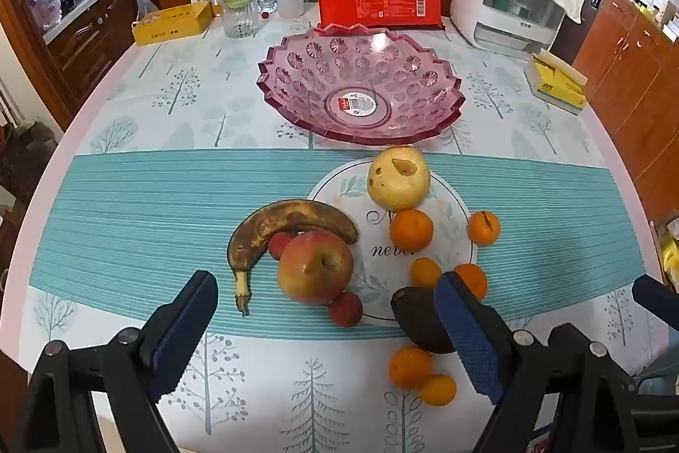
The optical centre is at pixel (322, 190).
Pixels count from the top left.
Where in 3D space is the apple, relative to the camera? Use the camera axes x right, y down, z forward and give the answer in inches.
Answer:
[-0.2, 2.3, 9.2]
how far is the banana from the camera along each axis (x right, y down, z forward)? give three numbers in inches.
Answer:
[-1.8, 1.3, 11.5]
